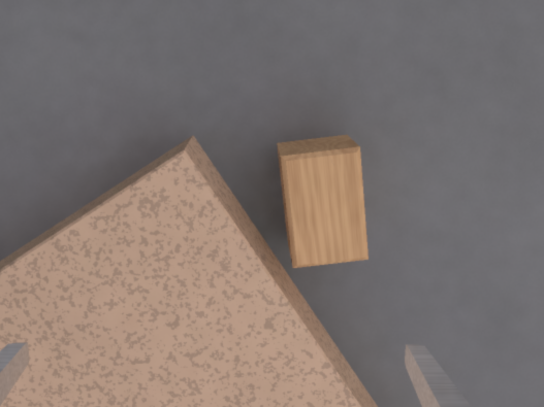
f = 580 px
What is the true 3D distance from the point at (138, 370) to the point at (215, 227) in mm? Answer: The distance separating the point at (138, 370) and the point at (215, 227) is roughly 59 mm.
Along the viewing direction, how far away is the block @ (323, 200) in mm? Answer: The depth at the block @ (323, 200) is 188 mm.
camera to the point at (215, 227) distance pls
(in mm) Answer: The point at (215, 227) lies at roughly 186 mm from the camera.
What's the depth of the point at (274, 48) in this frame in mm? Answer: The distance from the camera to the point at (274, 48) is 202 mm.
